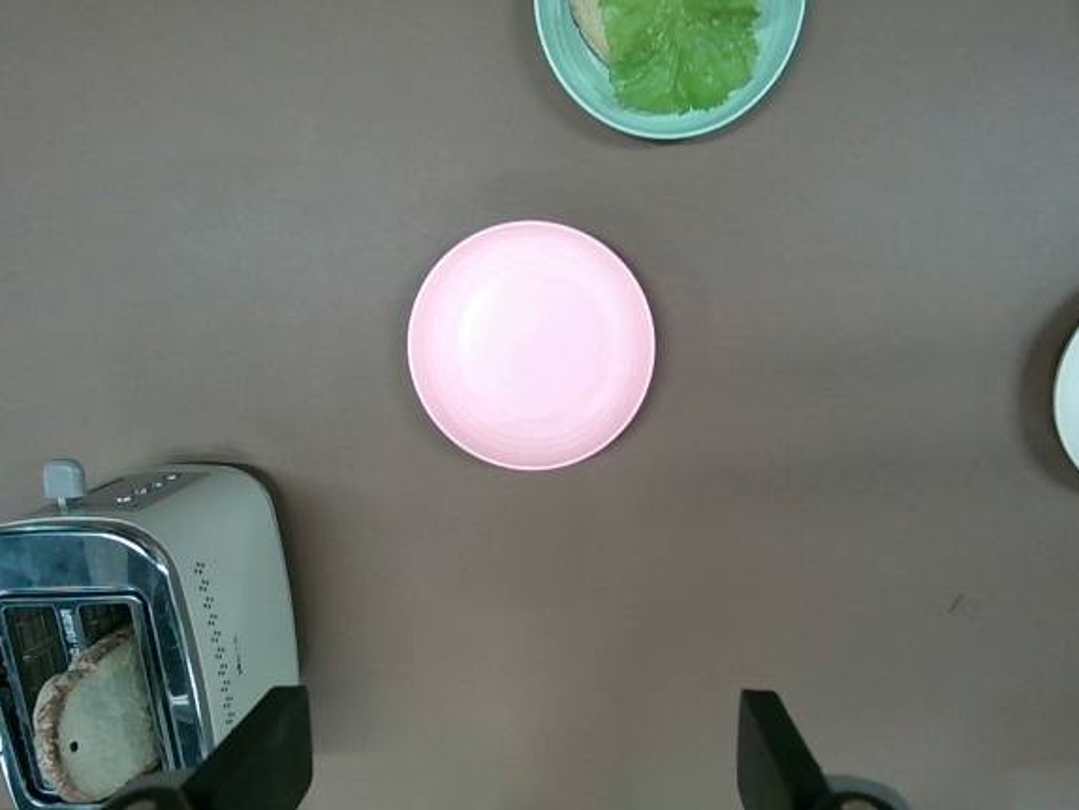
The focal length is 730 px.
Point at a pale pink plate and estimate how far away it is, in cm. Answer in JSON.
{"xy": [529, 346], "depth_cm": 60.7}
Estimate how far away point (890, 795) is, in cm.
69.9
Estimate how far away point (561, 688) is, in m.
0.677
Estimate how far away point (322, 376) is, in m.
0.619
